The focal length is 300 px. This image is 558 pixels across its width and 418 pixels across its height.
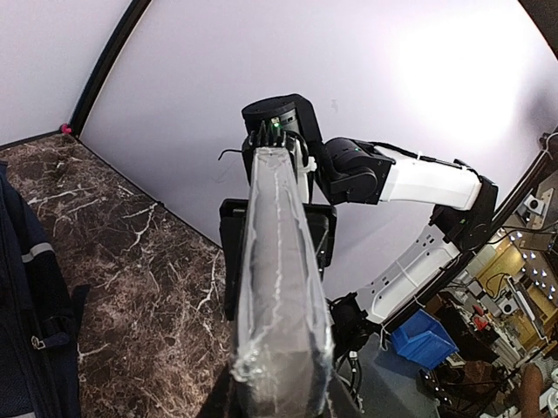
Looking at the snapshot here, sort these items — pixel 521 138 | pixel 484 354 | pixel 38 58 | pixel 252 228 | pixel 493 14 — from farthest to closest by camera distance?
1. pixel 484 354
2. pixel 521 138
3. pixel 493 14
4. pixel 38 58
5. pixel 252 228

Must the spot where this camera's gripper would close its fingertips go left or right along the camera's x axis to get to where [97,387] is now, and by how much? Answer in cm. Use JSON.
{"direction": "left", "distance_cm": 20.0}

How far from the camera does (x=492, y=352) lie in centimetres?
275.2

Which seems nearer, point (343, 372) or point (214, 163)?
point (343, 372)

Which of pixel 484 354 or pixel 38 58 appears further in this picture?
pixel 484 354

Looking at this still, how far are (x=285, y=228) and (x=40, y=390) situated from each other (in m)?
0.28

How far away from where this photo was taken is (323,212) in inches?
10.07

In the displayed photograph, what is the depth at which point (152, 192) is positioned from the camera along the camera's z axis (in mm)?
701

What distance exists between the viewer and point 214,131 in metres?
0.64

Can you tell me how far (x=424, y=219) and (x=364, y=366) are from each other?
0.38 meters

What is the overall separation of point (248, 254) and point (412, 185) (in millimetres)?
321

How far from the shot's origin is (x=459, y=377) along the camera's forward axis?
2.38m

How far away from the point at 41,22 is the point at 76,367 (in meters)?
0.53

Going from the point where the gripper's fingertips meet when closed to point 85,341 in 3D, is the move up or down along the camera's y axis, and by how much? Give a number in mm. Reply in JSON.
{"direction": "down", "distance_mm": 107}

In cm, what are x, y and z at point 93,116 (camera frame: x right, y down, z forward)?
(-45.4, -24.0, 64.7)

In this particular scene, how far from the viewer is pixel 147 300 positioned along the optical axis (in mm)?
414

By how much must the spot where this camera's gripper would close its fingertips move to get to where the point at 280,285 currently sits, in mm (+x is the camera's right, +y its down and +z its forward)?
(-1, -38, -29)

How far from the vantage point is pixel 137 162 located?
679 millimetres

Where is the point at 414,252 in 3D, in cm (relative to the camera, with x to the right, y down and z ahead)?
(23.8, 7.0, 45.6)

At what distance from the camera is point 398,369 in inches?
26.85

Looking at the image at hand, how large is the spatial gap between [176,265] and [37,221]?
0.28 m

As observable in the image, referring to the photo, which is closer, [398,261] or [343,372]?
[398,261]

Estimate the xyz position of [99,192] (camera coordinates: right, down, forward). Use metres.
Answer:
(-0.337, -0.034, 0.521)

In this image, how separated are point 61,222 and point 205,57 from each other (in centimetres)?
44.4

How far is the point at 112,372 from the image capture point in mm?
287

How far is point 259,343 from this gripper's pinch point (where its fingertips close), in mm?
52

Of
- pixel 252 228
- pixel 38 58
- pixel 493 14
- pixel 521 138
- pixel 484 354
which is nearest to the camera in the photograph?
pixel 252 228
